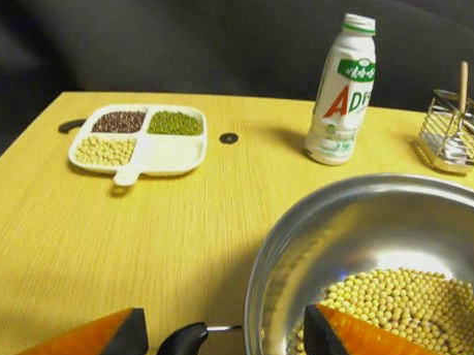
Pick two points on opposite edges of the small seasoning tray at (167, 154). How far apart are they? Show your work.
Real size ≈ 16.3 cm
Edges: (70, 145), (206, 145)
Size in pixels = 206 − 70 = 136 px
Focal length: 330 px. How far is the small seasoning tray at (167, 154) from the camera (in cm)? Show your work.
Depth = focal length × real size / size in pixels = 330 × 16.3 / 136 = 39.6 cm
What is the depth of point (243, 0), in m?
0.546
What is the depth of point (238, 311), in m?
0.217
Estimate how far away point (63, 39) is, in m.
0.506
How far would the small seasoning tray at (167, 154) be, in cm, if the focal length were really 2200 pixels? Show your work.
Depth = focal length × real size / size in pixels = 2200 × 16.3 / 136 = 263.7 cm
